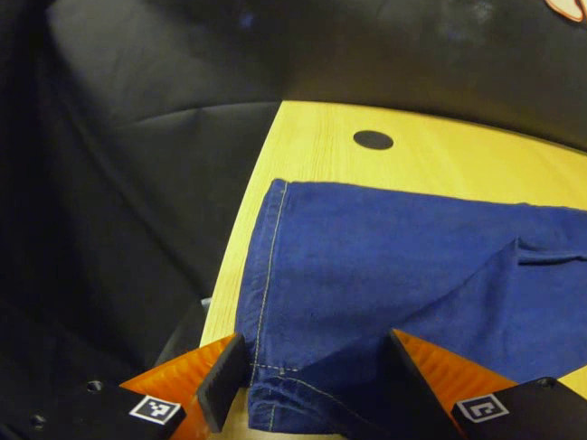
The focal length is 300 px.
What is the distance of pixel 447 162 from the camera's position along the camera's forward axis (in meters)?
0.34

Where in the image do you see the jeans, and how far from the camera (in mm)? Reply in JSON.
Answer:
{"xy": [392, 276], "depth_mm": 187}

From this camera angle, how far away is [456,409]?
0.06m

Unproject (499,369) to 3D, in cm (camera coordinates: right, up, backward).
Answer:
(12.5, -10.7, -12.3)

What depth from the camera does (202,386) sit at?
89 mm

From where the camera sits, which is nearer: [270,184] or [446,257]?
[446,257]

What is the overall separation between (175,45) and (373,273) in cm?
45.3

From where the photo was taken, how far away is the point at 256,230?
0.741 feet

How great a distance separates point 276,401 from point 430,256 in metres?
0.16

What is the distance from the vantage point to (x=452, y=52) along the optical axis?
0.32 meters

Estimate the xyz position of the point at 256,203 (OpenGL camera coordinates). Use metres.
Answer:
(-0.034, 0.017, -0.261)

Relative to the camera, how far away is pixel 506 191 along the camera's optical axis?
0.29 m

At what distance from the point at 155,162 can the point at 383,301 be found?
500 millimetres

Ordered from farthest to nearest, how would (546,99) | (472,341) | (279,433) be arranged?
1. (546,99)
2. (472,341)
3. (279,433)

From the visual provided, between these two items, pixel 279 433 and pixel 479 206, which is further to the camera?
pixel 479 206

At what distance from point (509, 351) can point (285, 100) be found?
47.9 cm

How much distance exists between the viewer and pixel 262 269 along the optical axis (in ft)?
0.64

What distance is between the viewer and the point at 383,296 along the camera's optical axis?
17.4 cm
